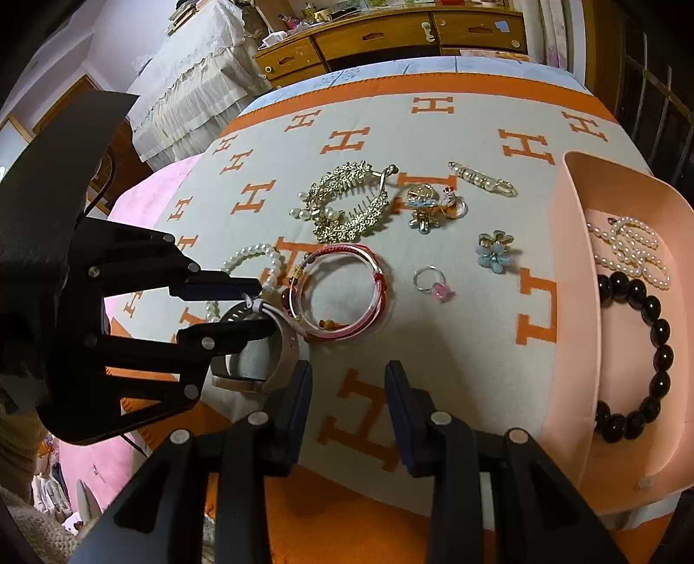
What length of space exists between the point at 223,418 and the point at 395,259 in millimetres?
155

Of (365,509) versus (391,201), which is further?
(391,201)

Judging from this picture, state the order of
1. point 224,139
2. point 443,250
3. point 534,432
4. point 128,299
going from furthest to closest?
point 224,139
point 128,299
point 443,250
point 534,432

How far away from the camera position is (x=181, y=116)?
3.643ft

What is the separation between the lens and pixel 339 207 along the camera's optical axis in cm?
19.4

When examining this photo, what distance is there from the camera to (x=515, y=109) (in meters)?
0.181

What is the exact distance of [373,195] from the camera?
0.184 m

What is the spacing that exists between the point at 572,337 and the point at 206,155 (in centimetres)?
54.6

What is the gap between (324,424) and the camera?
13.2 cm

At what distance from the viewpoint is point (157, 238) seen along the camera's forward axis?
12.9cm

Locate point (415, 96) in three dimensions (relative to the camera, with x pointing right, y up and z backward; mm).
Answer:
(79, 236, -238)

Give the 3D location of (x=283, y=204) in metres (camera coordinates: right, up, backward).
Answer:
(-0.058, 0.083, -0.220)

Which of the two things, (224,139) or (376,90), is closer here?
(376,90)

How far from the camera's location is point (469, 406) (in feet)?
0.364

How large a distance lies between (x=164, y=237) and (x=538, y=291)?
0.221 metres

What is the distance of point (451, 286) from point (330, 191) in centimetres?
12.1

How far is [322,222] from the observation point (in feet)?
0.614
